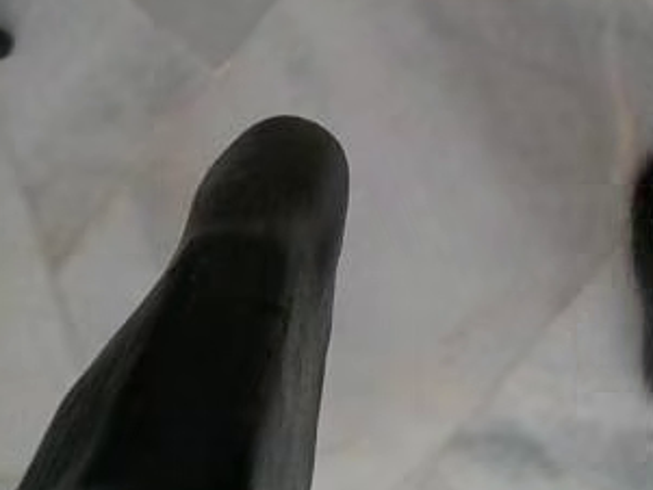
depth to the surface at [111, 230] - 0.74 m
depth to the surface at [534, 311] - 0.66 m
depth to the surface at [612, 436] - 0.67 m
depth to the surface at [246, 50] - 0.69 m
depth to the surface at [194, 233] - 0.08 m
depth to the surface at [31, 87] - 0.74 m
